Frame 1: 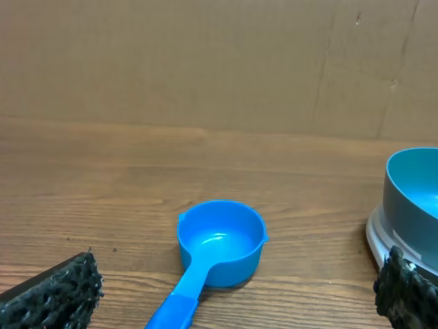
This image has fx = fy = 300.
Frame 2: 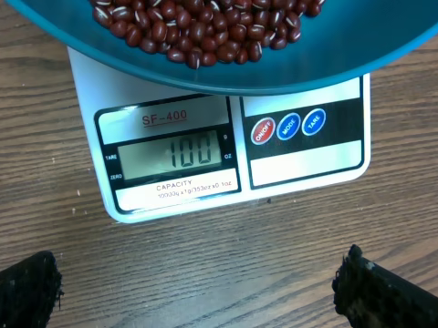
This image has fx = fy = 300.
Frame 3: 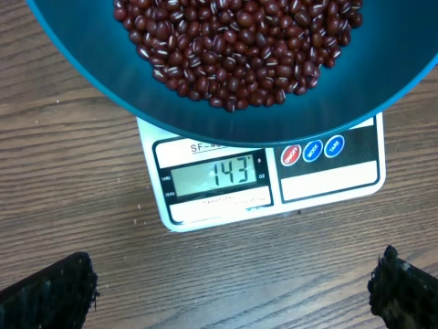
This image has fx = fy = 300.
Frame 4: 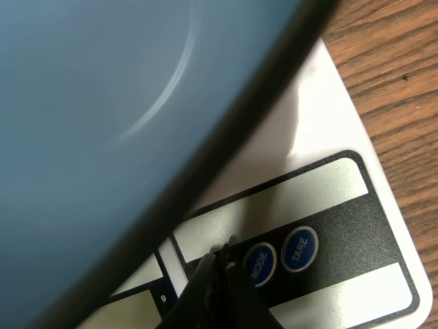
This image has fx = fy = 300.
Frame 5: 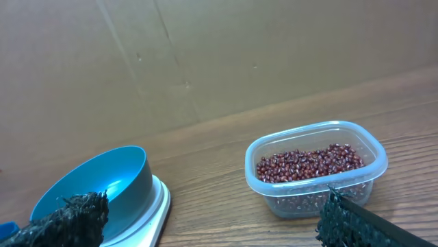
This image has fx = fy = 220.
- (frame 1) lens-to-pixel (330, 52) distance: 53.7 cm.
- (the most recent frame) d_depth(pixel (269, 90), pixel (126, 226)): 29.9 cm.
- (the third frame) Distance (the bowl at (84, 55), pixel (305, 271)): 19.3 cm.
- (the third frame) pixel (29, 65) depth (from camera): 20.2 cm.
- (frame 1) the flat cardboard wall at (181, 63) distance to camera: 57.4 cm.
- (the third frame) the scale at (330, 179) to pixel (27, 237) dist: 21.1 cm.
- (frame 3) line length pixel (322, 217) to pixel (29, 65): 22.4 cm.
